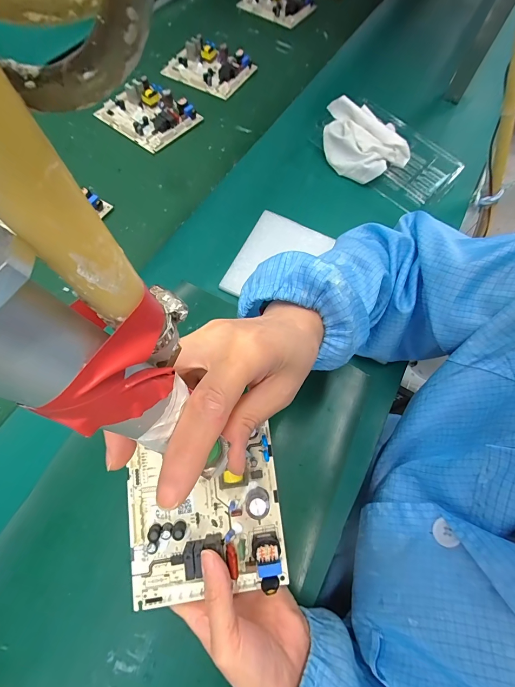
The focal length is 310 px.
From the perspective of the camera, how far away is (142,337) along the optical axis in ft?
0.327

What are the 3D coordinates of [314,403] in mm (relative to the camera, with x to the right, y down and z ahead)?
(64, 68, 353)

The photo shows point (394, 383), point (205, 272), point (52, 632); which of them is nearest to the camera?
point (52, 632)

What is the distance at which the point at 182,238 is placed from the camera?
0.417 m

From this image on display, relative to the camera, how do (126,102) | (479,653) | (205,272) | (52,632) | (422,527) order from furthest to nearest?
(126,102) → (205,272) → (52,632) → (422,527) → (479,653)

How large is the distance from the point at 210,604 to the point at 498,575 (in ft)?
0.579

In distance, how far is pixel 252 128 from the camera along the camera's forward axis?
53.7 centimetres

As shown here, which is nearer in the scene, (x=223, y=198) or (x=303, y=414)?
(x=303, y=414)

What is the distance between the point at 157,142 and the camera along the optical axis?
0.511 meters

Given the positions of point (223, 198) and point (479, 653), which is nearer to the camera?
point (479, 653)

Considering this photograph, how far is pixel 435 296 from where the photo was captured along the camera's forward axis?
268mm

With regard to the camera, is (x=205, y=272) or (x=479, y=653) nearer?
(x=479, y=653)

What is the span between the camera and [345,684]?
0.674ft

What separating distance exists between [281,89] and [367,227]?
0.464 meters

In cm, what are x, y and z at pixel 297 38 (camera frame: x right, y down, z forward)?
(9.2, -69.2, 70.6)

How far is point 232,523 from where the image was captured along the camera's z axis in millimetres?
249

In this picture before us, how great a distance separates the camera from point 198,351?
0.521ft

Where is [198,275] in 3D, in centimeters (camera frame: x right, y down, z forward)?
(-7.7, -8.9, 40.8)

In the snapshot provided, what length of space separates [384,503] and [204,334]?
21.1 cm

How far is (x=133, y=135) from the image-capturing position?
0.519 meters

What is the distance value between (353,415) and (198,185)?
0.404m

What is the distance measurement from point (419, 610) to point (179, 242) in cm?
42.6

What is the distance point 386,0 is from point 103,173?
831 millimetres
